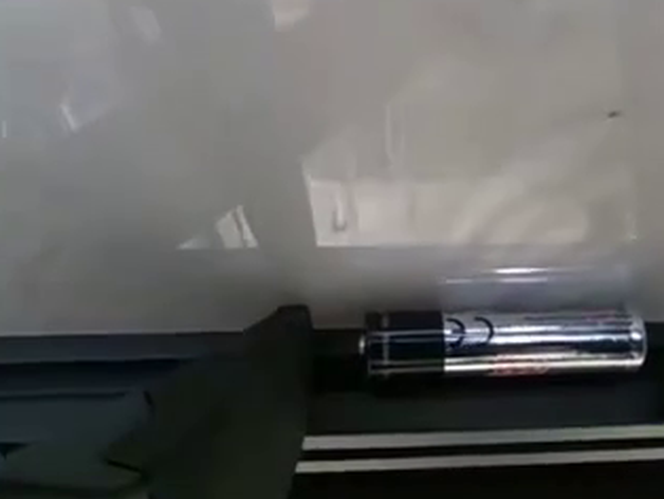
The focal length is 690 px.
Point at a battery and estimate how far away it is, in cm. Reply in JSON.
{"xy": [423, 343], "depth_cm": 10.1}
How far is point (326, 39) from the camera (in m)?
0.08
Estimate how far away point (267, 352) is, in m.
0.09
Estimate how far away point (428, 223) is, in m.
0.10
